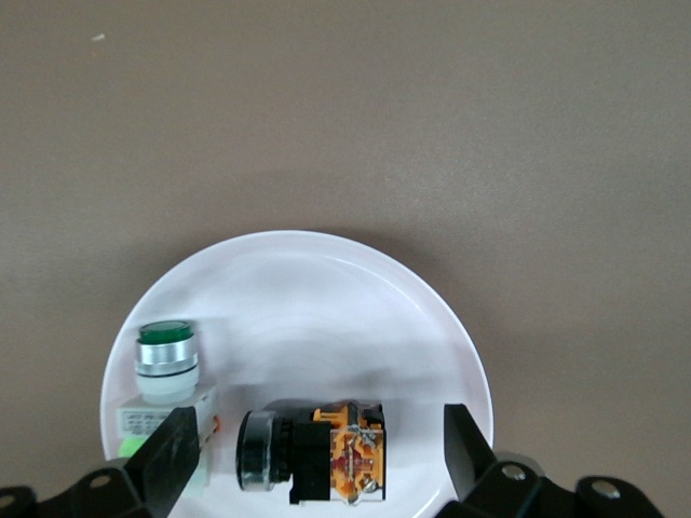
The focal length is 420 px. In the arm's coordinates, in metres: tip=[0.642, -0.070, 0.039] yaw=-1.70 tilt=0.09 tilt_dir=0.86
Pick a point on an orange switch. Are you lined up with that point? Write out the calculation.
Orange switch: at (319, 454)
Where the gripper would land: (332, 373)
Offset right in the picture ≈ -0.003 m
Offset up in the picture ≈ -0.029 m
Picture right, in the arm's axes = (cos(yaw), sin(yaw)) = (cos(-1.70), sin(-1.70)) = (-0.129, -0.992)
Picture up, in the arm's axes = (-sin(yaw), cos(yaw)) = (0.992, -0.129)
Move = offset right * picture right + offset up * picture up = -0.003 * (-0.129, -0.992) + (-0.029) * (0.992, -0.129) = (-0.028, 0.007) m
New position = tip + move = (0.642, -0.070) + (-0.028, 0.007) = (0.614, -0.063) m
Distance to move = sqrt((-0.028)^2 + 0.007^2) = 0.029 m
Lined up (within 0.02 m)? 0.029 >= 0.02, so no
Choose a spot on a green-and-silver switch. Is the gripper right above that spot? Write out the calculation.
Green-and-silver switch: at (165, 362)
Where the gripper would land: (332, 373)
Offset right in the picture ≈ -0.074 m
Offset up in the picture ≈ 0.013 m
Picture right, in the arm's axes = (cos(yaw), sin(yaw)) = (cos(-1.70), sin(-1.70)) = (-0.129, -0.992)
Picture up, in the arm's axes = (-sin(yaw), cos(yaw)) = (0.992, -0.129)
Move = offset right * picture right + offset up * picture up = -0.074 * (-0.129, -0.992) + 0.013 * (0.992, -0.129) = (0.022, 0.072) m
New position = tip + move = (0.642, -0.070) + (0.022, 0.072) = (0.664, 0.002) m
Distance to move = sqrt(0.022^2 + 0.072^2) = 0.075 m
Lined up (within 0.02 m)? 0.075 >= 0.02, so no
